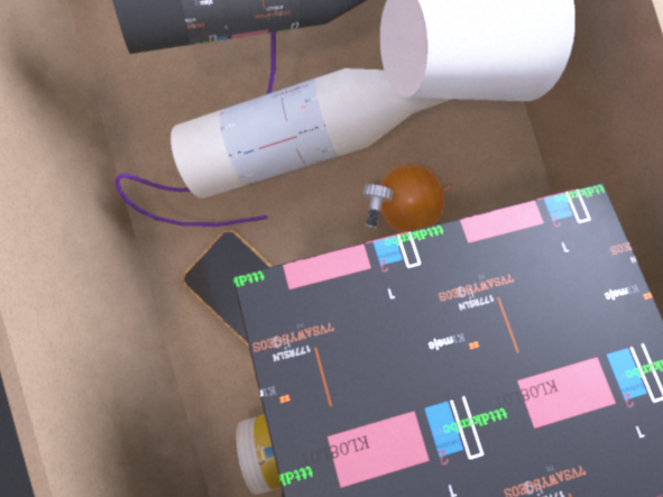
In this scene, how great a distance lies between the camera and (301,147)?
1.328ft

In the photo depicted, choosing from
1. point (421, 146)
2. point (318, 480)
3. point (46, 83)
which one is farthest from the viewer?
point (421, 146)

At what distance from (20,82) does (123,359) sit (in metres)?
0.214

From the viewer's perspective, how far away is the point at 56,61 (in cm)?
46.9

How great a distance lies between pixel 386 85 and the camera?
0.395 metres

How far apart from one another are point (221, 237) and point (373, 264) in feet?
0.797

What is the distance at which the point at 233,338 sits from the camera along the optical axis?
51.4cm

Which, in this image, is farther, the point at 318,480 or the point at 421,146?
the point at 421,146

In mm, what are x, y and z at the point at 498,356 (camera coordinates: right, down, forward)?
(88, 57, 288)

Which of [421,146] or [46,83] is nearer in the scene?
[46,83]

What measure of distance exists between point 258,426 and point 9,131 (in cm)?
28.7

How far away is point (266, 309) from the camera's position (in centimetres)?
29.3

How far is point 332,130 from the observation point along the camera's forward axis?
39.7 centimetres

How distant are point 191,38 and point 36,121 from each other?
133 millimetres

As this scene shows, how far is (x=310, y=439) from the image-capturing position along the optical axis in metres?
0.274

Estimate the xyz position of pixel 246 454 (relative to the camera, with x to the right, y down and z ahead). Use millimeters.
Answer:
(-69, 168, 450)

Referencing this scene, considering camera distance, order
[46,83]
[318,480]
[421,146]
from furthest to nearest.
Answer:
[421,146] → [46,83] → [318,480]

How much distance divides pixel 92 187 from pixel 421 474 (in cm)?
34.9

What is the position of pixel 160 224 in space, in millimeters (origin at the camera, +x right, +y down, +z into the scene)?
(-160, -22, 521)

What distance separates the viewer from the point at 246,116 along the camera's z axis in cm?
40.6

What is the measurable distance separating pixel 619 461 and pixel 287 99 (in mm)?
306

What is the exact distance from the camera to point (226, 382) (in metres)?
0.513
